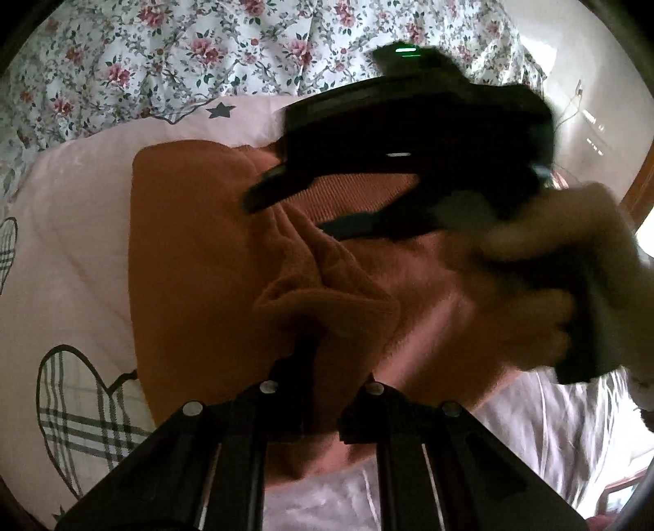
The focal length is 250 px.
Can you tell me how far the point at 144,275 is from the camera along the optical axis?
133 mm

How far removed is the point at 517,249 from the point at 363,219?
0.10 metres

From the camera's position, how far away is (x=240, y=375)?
118 mm

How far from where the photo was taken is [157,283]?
0.439 ft

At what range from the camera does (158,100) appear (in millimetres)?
259

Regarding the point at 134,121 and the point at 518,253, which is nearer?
the point at 518,253

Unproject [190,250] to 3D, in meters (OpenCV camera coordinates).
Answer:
(-0.085, -0.016, 0.147)

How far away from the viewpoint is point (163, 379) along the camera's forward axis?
0.360 feet

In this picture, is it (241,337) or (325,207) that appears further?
(325,207)

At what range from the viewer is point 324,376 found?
0.09 meters

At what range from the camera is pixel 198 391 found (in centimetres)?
11.0

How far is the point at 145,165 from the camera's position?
17.7cm

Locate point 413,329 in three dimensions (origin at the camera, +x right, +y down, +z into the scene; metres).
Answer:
(0.064, 0.039, 0.166)

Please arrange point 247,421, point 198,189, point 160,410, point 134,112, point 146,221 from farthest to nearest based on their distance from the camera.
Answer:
point 134,112 > point 198,189 > point 146,221 > point 160,410 > point 247,421

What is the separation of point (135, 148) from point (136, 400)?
0.961ft

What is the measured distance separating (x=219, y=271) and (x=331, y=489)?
0.514 ft

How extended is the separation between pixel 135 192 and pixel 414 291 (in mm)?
244

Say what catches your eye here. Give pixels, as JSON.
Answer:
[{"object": "pink bed sheet", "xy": [61, 245]}]
